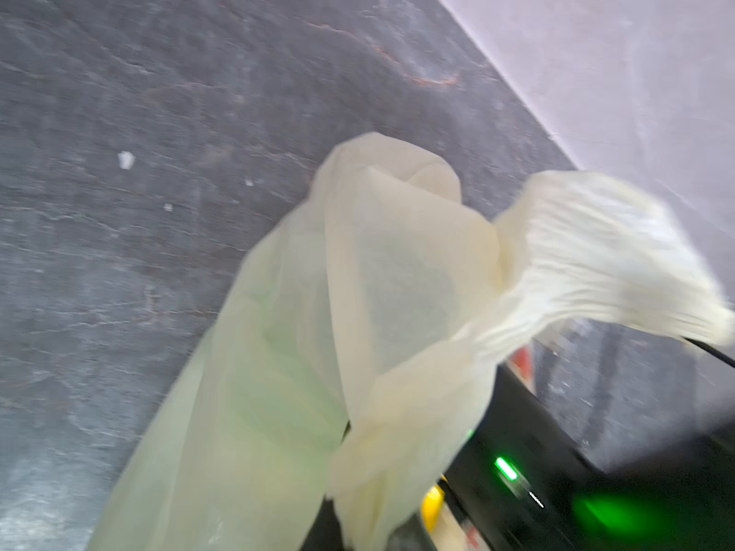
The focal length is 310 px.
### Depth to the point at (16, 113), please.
Around 16.5 cm.

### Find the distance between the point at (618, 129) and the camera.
It's 41.8 cm away.

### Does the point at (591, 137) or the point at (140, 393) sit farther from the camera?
Probably the point at (591, 137).

